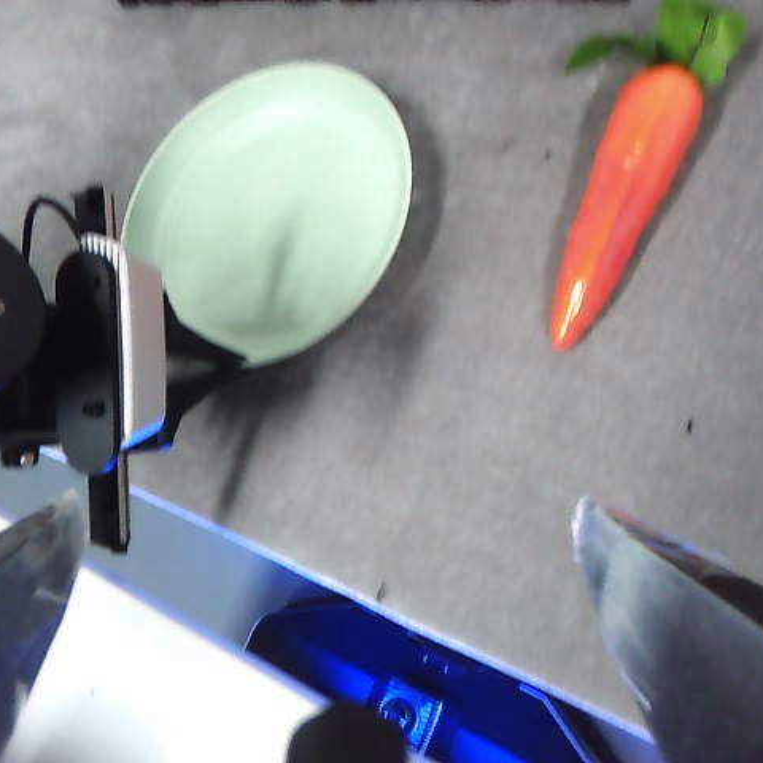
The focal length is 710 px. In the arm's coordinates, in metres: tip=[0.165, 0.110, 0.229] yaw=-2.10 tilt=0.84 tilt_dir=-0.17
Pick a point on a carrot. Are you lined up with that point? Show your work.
Carrot: at (652, 126)
Where the gripper would land if it went straight down: (511, 619)
Gap right in the image ≈ 0.091 m
Gap up in the image ≈ 0.212 m
Image right, in the arm's axes = (cos(yaw), sin(yaw)) = (cos(-2.10), sin(-2.10)) = (-0.505, -0.863)
Image up, in the arm's axes = (-sin(yaw), cos(yaw)) = (0.863, -0.505)
Move = gap right × image right + gap up × image up = 0.091 × (-0.505, -0.863) + 0.212 × (0.863, -0.505) = (0.137, -0.186) m
New position = tip + move = (0.165, 0.110) + (0.137, -0.186) = (0.302, -0.076) m
Length of the move = √(0.137² + (-0.186)²) = 0.231 m
Lined up (within 0.02 m)? 0.231 ≥ 0.02, so no
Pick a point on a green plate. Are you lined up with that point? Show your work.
Green plate: at (267, 213)
Where the gripper would land if it went straight down: (511, 619)
Gap right in the image ≈ -0.130 m
Gap up in the image ≈ 0.250 m
Image right, in the arm's axes = (cos(yaw), sin(yaw)) = (cos(-2.10), sin(-2.10)) = (-0.505, -0.863)
Image up, in the arm's axes = (-sin(yaw), cos(yaw)) = (0.863, -0.505)
Move = gap right × image right + gap up × image up = -0.130 × (-0.505, -0.863) + 0.250 × (0.863, -0.505) = (0.281, -0.014) m
New position = tip + move = (0.165, 0.110) + (0.281, -0.014) = (0.446, 0.096) m
Length of the move = √(0.281² + (-0.014)²) = 0.281 m
Lined up (within 0.02 m)? 0.281 ≥ 0.02, so no
